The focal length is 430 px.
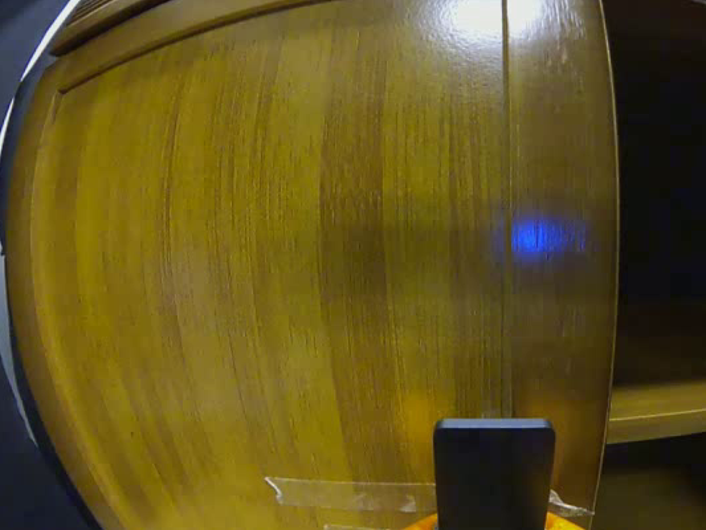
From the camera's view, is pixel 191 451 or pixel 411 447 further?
pixel 191 451

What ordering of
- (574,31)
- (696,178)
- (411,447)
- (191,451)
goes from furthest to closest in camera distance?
(696,178) > (191,451) > (411,447) > (574,31)

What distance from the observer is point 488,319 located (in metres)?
0.114

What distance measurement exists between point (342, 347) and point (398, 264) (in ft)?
0.110

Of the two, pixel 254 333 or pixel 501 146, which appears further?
pixel 254 333

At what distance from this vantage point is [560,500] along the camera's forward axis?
0.108 meters

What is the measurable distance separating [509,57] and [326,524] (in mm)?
193

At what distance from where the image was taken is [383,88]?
0.118 meters

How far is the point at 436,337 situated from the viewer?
0.119m

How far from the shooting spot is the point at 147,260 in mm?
145

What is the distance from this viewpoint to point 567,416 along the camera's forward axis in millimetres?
108

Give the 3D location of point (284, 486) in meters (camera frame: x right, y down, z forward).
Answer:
(-0.033, 0.091, 0.141)

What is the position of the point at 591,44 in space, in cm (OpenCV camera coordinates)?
(6.2, -8.0, 9.8)

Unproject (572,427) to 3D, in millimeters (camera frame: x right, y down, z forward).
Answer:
(65, 56, 107)

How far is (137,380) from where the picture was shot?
0.501ft

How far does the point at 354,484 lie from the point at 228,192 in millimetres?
119

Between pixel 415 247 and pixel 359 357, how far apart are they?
4.1cm

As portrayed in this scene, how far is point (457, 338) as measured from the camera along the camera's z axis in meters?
0.117

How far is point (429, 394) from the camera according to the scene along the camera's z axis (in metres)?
0.121

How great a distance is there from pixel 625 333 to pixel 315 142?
229mm

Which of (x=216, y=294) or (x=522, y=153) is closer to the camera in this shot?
(x=522, y=153)

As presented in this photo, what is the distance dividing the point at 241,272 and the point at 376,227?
1.84 inches

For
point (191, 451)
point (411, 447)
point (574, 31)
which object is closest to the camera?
point (574, 31)
